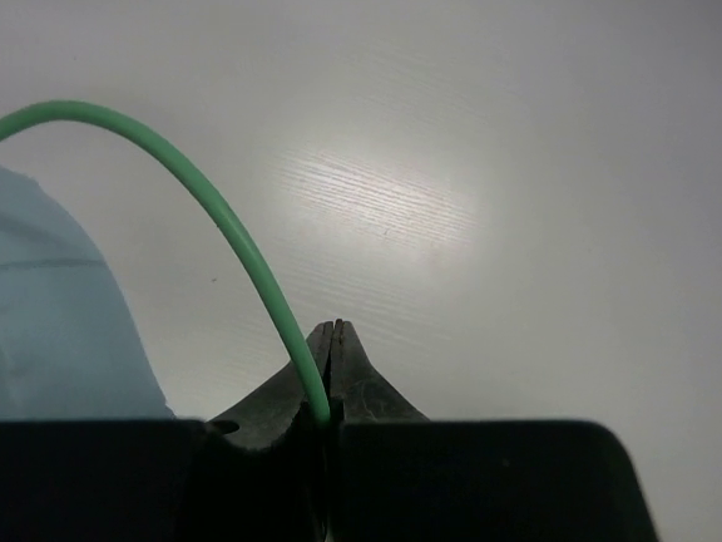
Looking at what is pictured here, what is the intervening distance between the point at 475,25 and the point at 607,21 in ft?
0.447

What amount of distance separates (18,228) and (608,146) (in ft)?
1.599

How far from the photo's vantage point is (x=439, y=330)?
40.3cm

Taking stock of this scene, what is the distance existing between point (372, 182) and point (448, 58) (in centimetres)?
13.1

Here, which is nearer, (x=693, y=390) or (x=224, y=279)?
(x=224, y=279)

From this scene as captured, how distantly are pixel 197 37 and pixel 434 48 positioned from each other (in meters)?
0.194

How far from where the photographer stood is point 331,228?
39.0 cm

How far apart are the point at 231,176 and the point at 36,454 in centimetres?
36.2

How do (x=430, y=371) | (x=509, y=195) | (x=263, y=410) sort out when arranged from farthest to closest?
(x=509, y=195) > (x=430, y=371) > (x=263, y=410)

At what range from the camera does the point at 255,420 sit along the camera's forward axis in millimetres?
77

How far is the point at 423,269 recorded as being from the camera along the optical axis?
40.4 cm

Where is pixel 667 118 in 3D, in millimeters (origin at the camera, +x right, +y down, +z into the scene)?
(291, -145, 471)

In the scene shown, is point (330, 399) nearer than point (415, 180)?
Yes

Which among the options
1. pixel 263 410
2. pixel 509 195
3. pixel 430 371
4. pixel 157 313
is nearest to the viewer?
pixel 263 410

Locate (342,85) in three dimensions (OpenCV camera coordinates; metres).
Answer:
(-0.015, -0.150, 0.401)

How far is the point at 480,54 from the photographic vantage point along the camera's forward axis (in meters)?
0.431

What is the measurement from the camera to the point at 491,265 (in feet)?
1.371

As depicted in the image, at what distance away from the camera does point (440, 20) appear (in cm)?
42.5

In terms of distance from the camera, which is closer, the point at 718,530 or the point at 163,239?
the point at 163,239

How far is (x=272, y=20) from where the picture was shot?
0.392m

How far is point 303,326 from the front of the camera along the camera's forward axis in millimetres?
379

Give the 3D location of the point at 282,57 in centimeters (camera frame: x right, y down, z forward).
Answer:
(-6.2, -17.0, 39.1)

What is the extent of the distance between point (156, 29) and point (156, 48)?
0.015 m
